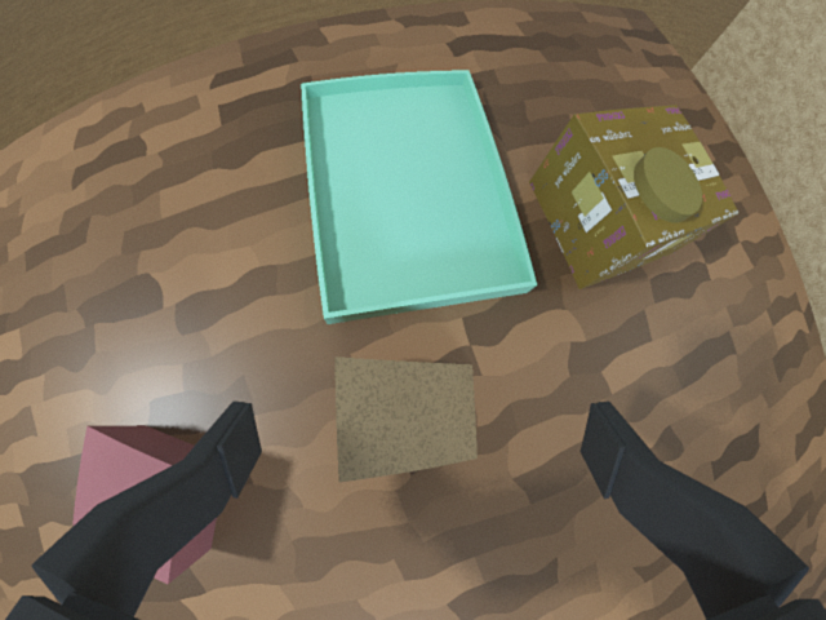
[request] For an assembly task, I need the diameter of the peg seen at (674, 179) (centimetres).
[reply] around 3.3 cm
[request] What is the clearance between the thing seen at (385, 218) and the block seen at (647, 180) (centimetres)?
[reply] around 1.9 cm
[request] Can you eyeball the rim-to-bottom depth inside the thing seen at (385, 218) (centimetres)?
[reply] around 1.1 cm
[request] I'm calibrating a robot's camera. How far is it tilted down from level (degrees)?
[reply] around 75°
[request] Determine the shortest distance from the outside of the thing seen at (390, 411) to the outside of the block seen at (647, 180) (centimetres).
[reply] around 7.0 cm
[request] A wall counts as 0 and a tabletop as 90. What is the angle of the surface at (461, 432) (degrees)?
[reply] around 54°
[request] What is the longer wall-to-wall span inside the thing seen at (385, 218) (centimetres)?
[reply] around 13.1 cm
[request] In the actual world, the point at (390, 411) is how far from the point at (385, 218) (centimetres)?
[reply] around 9.5 cm
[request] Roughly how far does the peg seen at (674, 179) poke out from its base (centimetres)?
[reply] around 0.8 cm
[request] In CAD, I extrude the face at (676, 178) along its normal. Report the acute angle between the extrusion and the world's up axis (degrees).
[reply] around 0°
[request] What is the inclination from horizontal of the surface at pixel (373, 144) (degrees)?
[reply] around 0°
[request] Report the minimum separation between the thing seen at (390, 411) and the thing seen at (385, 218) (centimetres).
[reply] around 2.1 cm
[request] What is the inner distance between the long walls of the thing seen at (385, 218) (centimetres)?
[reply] around 9.3 cm
